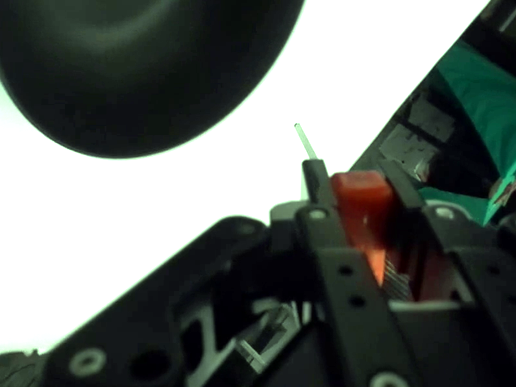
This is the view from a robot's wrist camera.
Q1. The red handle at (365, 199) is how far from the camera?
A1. 0.142 metres from the camera.

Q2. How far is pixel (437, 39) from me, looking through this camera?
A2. About 0.590 metres.

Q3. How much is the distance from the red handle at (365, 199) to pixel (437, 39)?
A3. It's about 0.527 metres.

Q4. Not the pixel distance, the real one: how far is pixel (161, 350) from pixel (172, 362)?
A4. roughly 0.003 metres

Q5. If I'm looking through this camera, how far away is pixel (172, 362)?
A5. 0.081 metres or so.

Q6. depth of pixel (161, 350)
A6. Roughly 0.083 metres.

